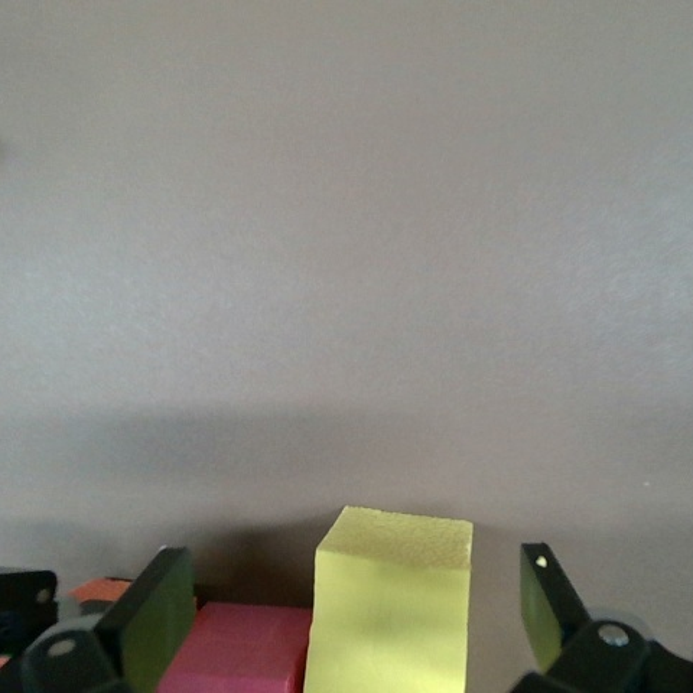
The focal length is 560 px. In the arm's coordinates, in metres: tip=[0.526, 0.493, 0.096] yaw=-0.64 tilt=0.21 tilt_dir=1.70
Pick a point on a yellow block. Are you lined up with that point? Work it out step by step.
Yellow block: at (393, 599)
Where the gripper would land: (399, 484)
Offset right in the image ≈ 0.005 m
Offset up in the image ≈ -0.027 m
Image right, in the arm's axes = (cos(yaw), sin(yaw)) = (cos(-0.64), sin(-0.64)) = (0.802, -0.597)
Image up, in the arm's axes = (-sin(yaw), cos(yaw)) = (0.597, 0.802)
Move = offset right · image right + offset up · image up = 0.005 · (0.802, -0.597) + (-0.027) · (0.597, 0.802) = (-0.012, -0.025) m
New position = tip + move = (0.526, 0.493) + (-0.012, -0.025) = (0.514, 0.468) m
Distance to move = √((-0.012)² + (-0.025)²) = 0.028 m
Lined up (within 0.02 m)? 0.028 ≥ 0.02, so no
